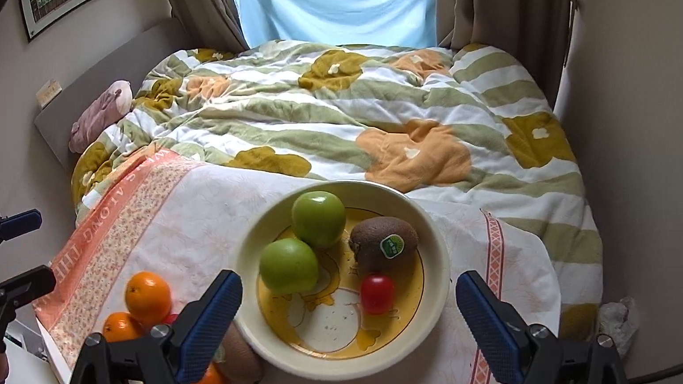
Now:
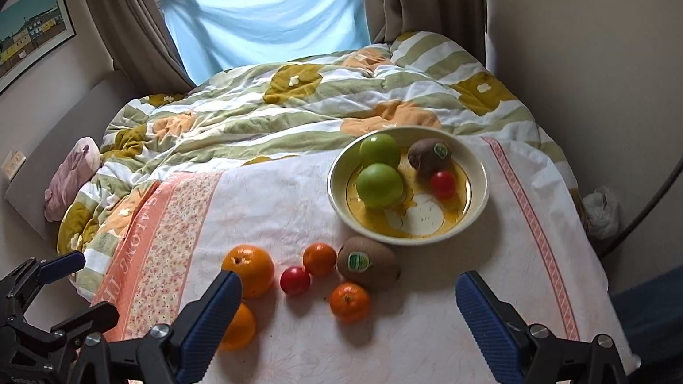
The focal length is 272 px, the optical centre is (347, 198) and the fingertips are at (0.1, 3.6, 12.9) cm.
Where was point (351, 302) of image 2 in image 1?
[199, 383]
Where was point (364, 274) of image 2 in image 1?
[219, 365]
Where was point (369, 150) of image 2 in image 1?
[302, 210]
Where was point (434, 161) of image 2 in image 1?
[376, 259]
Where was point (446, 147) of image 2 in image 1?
[406, 242]
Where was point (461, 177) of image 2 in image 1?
[415, 286]
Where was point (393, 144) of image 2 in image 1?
[336, 212]
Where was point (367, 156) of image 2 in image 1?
[295, 221]
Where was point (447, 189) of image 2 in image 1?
[378, 303]
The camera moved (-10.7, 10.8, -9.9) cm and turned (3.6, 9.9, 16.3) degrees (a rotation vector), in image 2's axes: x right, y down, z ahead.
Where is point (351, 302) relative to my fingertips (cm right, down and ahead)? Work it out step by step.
Same point in image 1: (199, 383)
Lens distortion: too large to triangulate
Depth ≈ 23.6 cm
Right of the camera ≈ 0.4 cm
Down from the camera ≈ 9.5 cm
Offset = (right, down, depth) − fingertips = (0.4, 9.5, 23.6) − (0.1, 3.6, 12.9) = (0.3, 5.9, 10.7) cm
Is that point where the fingertips would close? no
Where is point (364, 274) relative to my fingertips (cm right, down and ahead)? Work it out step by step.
Same point in image 1: (219, 365)
Lens distortion: too large to triangulate
Depth ≈ 25.1 cm
Right of the camera ≈ 1.6 cm
Down from the camera ≈ 7.3 cm
Offset = (right, down, depth) − fingertips = (1.6, 7.3, 25.1) − (0.1, 3.6, 12.9) = (1.5, 3.7, 12.2) cm
Is that point where the fingertips would close? no
